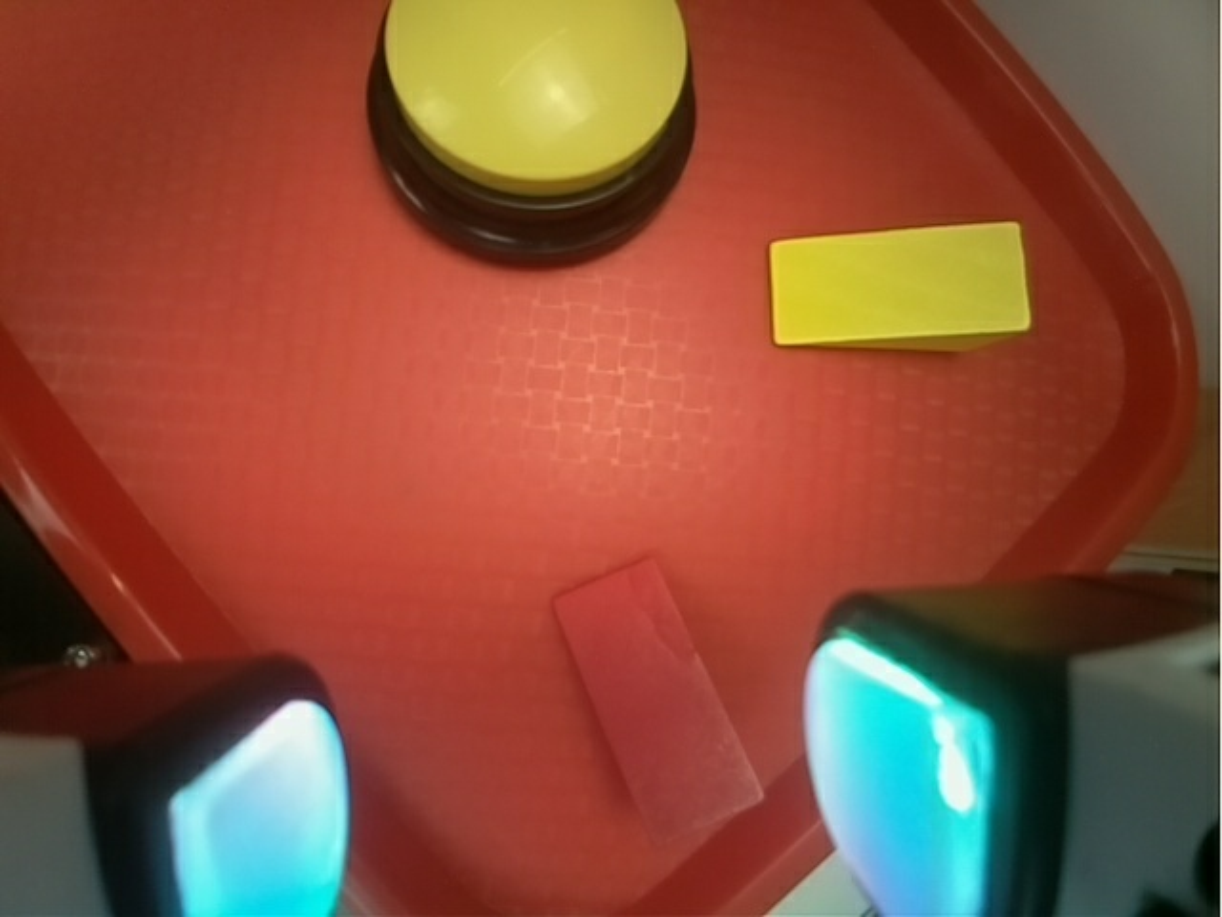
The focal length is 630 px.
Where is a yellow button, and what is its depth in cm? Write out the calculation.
Pixel: (537, 96)
Edges: (398, 97), (676, 97)
Apparent span = 676 − 398 = 278 px
True span ≈ 6.5 cm
Distance = focal length × true span / apparent span = 630 × 6.5 / 278 = 14.7 cm
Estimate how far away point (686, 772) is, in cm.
15.2
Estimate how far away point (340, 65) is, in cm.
17.5
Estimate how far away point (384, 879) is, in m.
0.155
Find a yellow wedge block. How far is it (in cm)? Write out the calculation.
Pixel: (936, 287)
Edges: (771, 300), (1026, 283)
Apparent span = √((1026 − 771)² + (300 − 283)²) = 256 px
True span ≈ 6.8 cm
Distance = focal length × true span / apparent span = 630 × 6.8 / 256 = 16.7 cm
